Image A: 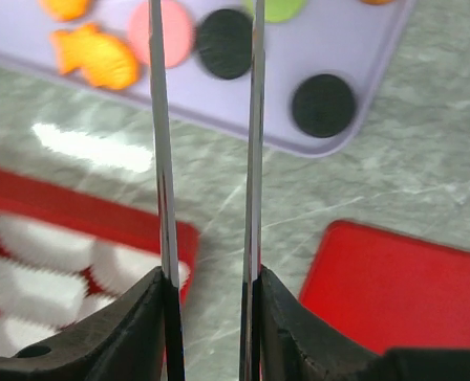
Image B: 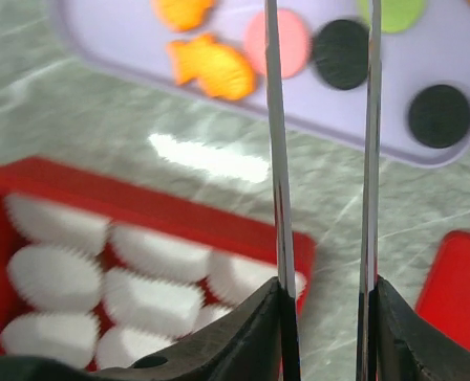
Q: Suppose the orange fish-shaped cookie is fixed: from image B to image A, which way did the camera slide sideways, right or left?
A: right
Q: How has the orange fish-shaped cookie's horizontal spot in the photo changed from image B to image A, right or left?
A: left
